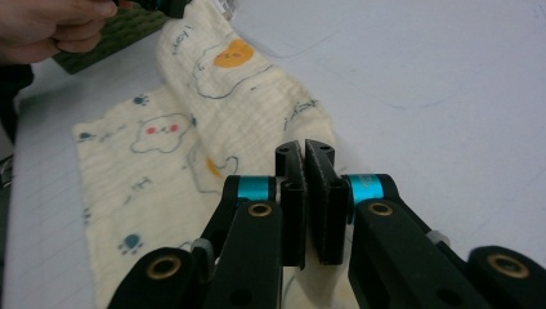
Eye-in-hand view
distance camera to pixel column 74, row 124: 11.8 in
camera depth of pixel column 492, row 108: 7.4 in
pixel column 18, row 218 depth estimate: 9.1 in
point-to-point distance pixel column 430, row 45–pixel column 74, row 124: 14.2 in
